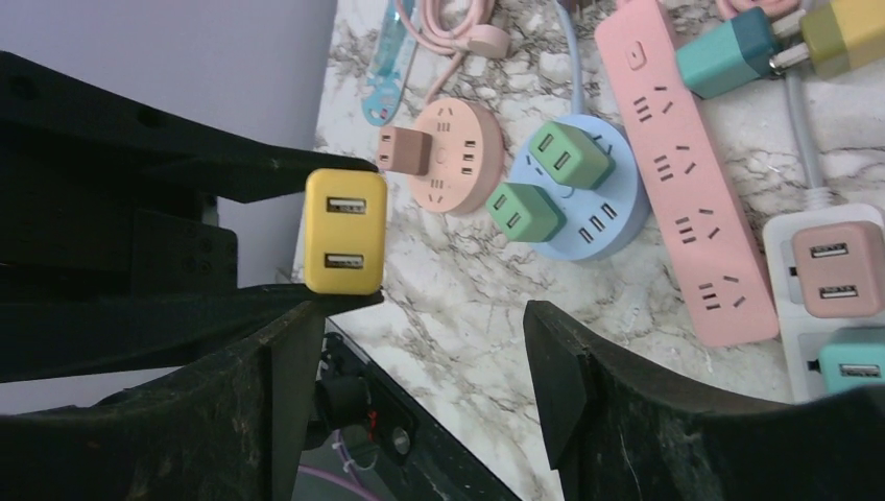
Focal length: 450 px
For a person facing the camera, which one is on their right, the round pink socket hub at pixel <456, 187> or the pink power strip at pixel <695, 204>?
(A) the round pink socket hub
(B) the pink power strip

A

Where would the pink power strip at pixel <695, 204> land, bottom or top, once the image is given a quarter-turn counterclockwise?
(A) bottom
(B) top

B

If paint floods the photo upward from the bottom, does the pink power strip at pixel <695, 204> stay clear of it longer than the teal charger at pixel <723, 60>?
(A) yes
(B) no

B

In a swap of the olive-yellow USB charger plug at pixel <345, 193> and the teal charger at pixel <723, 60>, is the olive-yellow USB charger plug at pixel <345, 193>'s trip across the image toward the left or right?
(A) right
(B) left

A

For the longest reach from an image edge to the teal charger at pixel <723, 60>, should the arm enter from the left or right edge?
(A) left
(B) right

A

